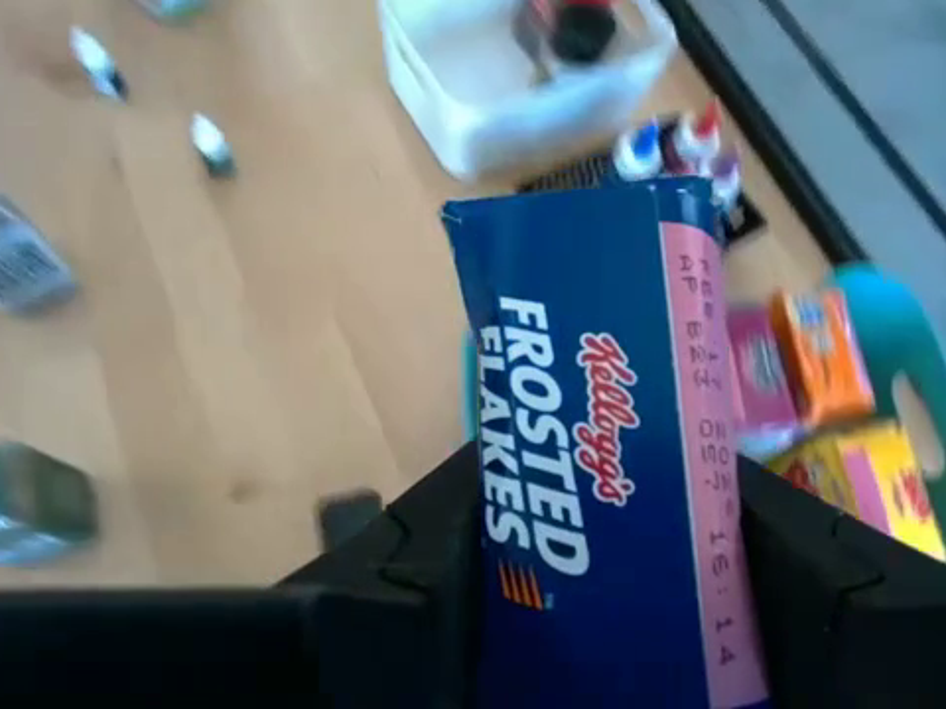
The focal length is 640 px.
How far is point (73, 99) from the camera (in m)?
0.451
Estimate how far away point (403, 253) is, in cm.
45.6
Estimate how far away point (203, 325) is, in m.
0.408
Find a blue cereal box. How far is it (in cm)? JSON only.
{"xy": [615, 583], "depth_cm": 7.1}
